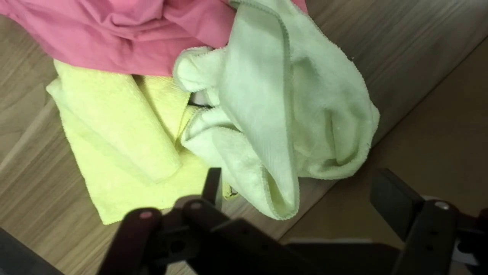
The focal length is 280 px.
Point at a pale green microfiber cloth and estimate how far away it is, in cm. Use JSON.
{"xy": [288, 127], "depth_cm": 23.7}
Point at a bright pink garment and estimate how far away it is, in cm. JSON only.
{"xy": [126, 36], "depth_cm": 25.1}
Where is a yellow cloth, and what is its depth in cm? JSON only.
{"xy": [126, 113], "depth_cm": 26.2}
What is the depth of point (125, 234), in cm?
9.7
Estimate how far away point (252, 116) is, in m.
0.25
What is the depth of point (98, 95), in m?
0.26
